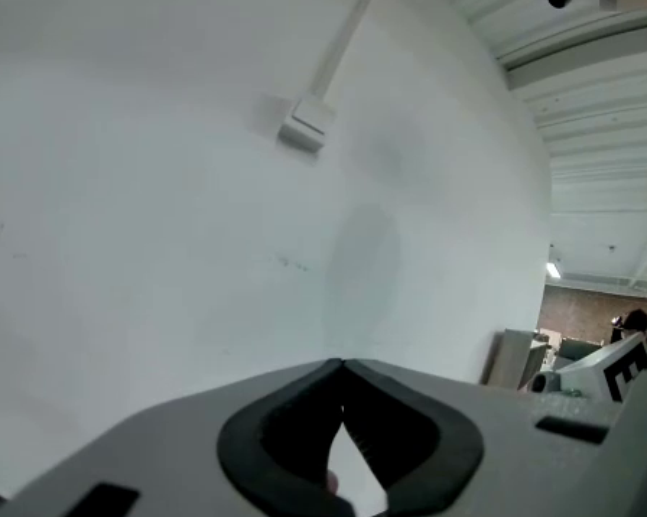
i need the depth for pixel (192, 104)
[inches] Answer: approx. 12.4 in
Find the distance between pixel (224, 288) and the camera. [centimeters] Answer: approx. 36.6 cm
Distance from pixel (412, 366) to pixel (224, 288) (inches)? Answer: approx. 21.8 in
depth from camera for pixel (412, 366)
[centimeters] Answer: approx. 57.6 cm
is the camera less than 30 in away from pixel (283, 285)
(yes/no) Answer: yes
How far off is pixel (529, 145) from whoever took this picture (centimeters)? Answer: approx. 102.8 cm
